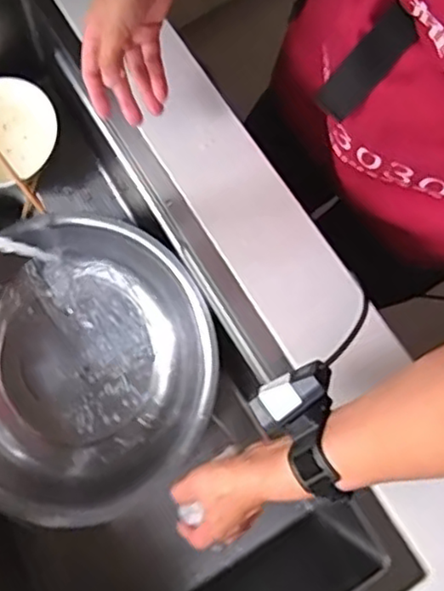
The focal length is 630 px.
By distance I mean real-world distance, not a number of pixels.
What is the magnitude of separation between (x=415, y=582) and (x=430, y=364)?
0.258 metres

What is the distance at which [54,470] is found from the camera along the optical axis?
2.444ft

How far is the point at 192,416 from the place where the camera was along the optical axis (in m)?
0.772

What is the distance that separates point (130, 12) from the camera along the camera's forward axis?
1.654 feet

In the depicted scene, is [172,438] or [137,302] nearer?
[172,438]

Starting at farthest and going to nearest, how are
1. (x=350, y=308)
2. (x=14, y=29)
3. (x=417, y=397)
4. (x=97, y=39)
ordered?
1. (x=14, y=29)
2. (x=350, y=308)
3. (x=97, y=39)
4. (x=417, y=397)

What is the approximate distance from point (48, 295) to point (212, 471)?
333 mm

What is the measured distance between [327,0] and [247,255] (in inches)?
10.24

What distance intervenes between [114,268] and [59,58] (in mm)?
286

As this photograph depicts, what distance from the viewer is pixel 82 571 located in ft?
2.532

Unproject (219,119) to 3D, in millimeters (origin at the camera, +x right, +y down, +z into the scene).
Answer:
(-2, -189, 661)

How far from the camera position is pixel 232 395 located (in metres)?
0.886

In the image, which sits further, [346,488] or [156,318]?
[156,318]

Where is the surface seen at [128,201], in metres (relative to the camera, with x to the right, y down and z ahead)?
(-0.130, -0.130, 0.865)

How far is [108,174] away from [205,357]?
29.2 centimetres

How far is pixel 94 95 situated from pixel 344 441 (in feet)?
1.204

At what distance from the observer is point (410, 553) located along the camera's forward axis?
2.163 ft

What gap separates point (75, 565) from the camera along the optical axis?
771 millimetres

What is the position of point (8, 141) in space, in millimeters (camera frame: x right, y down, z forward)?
(-301, -214, 836)

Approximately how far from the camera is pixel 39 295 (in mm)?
821

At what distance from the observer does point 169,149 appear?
65.6 centimetres

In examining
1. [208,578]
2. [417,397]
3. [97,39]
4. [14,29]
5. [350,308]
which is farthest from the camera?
[208,578]
